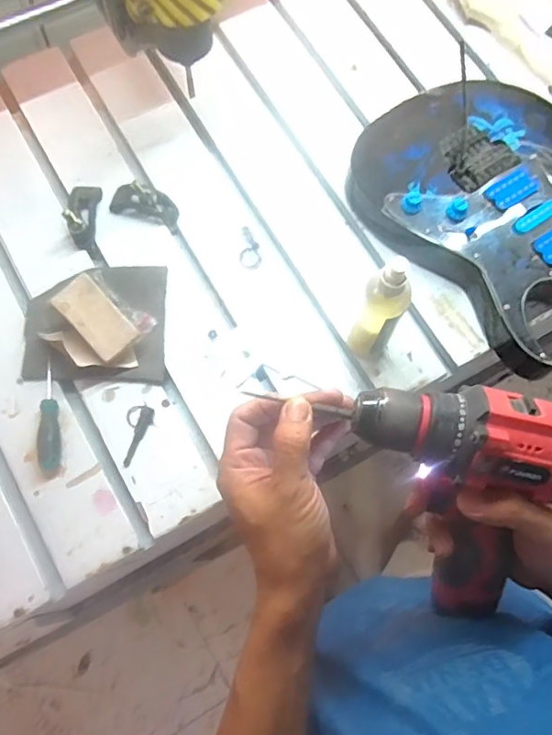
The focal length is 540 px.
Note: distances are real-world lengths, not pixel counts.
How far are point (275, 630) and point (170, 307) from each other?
444 millimetres

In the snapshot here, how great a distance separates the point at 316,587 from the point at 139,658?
110.1 cm

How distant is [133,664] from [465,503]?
45.59 inches

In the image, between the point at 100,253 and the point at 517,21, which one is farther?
the point at 517,21

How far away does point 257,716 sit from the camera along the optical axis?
0.314m

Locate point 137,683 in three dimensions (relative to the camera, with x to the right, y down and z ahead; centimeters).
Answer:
(-32.4, 74.0, 120.2)

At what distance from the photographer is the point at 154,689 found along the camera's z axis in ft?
3.944

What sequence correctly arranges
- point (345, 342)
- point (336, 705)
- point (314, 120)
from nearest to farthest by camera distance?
point (336, 705) < point (345, 342) < point (314, 120)

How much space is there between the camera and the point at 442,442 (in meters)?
0.323

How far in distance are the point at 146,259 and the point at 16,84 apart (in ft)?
1.097

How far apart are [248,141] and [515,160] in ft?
1.151

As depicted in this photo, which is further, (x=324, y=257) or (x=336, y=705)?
(x=324, y=257)

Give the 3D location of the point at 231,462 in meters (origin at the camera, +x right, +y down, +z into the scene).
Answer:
(-0.029, 0.063, 0.348)

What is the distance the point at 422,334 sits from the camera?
2.230ft

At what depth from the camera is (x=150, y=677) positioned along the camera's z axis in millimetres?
1206

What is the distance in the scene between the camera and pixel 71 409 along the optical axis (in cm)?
63.0

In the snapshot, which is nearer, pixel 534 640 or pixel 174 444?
pixel 534 640

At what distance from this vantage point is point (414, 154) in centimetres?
70.4

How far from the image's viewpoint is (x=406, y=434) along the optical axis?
1.083 feet

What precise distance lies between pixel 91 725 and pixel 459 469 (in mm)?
1270

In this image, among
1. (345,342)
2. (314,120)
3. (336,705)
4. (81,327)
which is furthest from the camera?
(314,120)

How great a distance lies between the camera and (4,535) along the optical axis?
22.91 inches

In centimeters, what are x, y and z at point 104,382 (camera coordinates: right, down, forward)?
(-20.2, 2.1, 64.4)
